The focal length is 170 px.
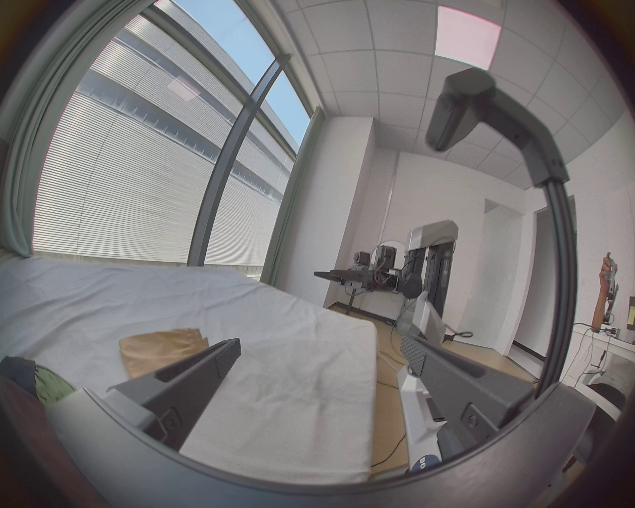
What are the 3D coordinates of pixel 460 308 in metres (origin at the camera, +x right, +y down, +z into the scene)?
(2.206, 0.838, 2.094)

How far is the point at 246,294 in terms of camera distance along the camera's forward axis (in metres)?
1.044

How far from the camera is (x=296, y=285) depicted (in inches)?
88.24

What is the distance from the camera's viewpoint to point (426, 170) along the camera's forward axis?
8.173 feet

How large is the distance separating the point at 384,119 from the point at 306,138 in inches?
48.25

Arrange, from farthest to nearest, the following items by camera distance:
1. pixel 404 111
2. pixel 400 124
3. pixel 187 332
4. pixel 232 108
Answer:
pixel 400 124 > pixel 404 111 > pixel 232 108 > pixel 187 332

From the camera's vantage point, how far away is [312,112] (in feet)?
7.445

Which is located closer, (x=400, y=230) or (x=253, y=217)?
(x=253, y=217)

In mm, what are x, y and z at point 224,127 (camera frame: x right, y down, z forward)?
(-858, -1176, 1240)

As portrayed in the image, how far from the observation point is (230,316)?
710mm

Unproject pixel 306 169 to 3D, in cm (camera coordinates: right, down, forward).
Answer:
(-15.4, -122.5, 231.5)

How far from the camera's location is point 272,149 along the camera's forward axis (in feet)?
6.003

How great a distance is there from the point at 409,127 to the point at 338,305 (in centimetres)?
298.6

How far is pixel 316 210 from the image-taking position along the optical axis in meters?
2.241

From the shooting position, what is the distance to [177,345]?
1.177ft

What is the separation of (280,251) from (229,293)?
131.6cm

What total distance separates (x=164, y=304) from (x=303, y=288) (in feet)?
5.678

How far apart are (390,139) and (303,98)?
5.155 ft

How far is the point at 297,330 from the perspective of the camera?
0.777 metres

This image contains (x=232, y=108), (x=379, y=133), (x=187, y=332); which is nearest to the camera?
(x=187, y=332)

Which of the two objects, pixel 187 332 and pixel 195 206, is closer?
pixel 187 332

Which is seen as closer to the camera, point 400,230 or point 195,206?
point 195,206

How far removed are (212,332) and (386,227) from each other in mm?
2709
